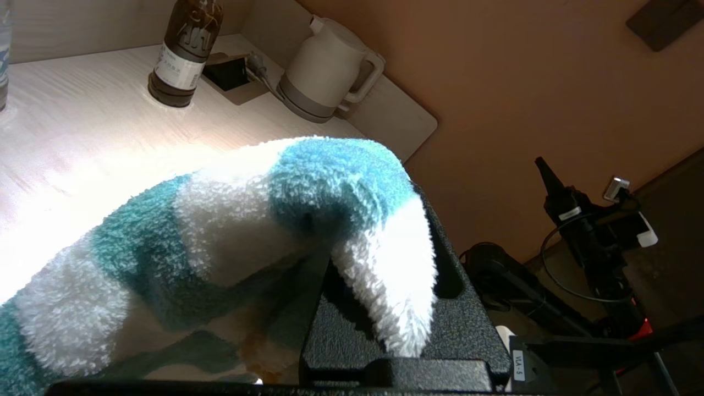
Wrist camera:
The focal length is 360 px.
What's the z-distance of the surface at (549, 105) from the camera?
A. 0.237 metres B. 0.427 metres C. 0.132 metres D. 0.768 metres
D
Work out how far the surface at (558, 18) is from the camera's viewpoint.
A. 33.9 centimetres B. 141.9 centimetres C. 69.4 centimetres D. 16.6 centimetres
C
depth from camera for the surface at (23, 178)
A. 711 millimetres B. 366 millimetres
B
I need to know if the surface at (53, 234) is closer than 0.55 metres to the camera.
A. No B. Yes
B
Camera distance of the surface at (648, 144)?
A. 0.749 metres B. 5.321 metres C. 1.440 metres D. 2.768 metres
A
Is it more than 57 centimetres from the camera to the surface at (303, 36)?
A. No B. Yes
B
